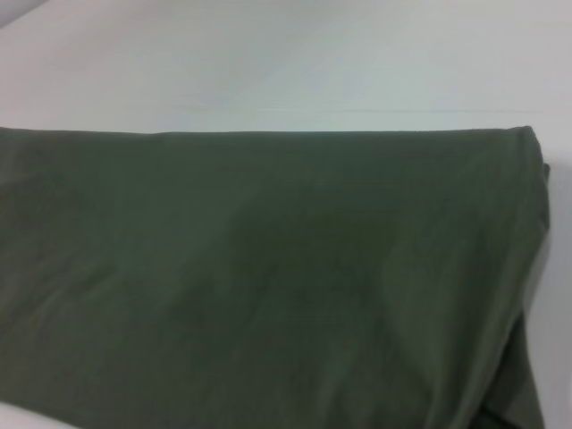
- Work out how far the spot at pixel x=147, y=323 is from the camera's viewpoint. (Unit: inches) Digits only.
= 11.6
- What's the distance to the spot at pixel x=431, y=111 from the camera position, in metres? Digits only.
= 0.398
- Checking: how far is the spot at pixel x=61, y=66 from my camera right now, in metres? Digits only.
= 0.684
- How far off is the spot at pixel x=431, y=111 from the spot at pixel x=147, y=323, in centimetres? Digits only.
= 24.8
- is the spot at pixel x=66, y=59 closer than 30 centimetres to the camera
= no
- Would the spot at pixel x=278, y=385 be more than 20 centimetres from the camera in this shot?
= yes
